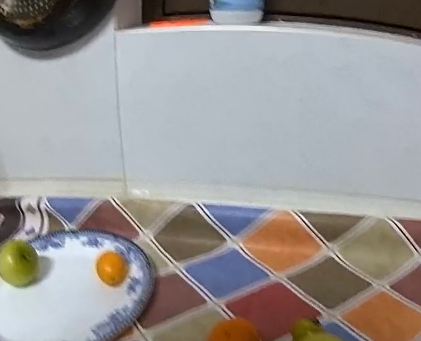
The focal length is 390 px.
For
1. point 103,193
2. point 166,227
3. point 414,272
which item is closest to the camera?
point 414,272

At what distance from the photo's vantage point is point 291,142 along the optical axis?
430mm

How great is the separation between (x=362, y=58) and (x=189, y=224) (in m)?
0.267

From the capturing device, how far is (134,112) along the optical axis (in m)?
0.457

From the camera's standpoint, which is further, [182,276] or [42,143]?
[42,143]

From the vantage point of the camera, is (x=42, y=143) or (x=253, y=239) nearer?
(x=253, y=239)

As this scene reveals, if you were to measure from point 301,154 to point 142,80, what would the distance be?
201 millimetres

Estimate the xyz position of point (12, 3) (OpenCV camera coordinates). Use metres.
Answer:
(-0.234, -0.205, 0.390)

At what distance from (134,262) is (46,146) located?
217 millimetres

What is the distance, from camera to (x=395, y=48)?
0.367m

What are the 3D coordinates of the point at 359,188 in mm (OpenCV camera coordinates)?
(172, 17, 431)

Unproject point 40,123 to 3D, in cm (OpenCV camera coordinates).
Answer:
(-22.7, -7.0, 48.8)

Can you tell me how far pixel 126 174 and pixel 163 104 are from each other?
0.104 m

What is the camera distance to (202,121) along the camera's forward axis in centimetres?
44.5

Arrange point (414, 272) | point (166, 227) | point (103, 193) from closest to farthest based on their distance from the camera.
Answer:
point (414, 272), point (166, 227), point (103, 193)

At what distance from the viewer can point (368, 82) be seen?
38.7cm

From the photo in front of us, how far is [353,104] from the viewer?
39.9 cm

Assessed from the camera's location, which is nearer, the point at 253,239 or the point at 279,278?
the point at 279,278

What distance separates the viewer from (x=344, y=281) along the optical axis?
37.5 cm

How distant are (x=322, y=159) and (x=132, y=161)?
0.745ft

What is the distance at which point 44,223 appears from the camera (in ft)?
1.633

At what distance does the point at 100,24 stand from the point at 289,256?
344 mm

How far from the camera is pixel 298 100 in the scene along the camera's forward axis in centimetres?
41.2
